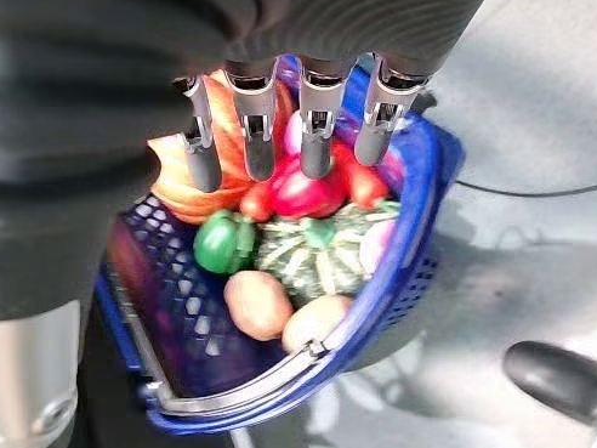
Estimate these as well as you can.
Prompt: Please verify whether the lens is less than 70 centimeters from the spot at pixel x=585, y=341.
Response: Yes.

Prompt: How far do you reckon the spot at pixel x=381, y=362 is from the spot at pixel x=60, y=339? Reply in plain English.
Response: My estimate is 60.8 centimeters.

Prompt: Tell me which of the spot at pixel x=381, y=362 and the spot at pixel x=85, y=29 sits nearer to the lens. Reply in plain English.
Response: The spot at pixel x=85, y=29 sits closer.

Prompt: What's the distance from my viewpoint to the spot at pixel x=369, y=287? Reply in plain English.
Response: 26.3 centimeters, roughly.

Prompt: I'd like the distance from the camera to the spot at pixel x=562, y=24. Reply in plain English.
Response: It's roughly 62.6 centimeters from the lens.

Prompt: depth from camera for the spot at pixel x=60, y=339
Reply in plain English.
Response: Roughly 5.8 centimeters from the viewpoint.

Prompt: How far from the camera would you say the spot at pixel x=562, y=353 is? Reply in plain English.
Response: About 47.4 centimeters from the camera.

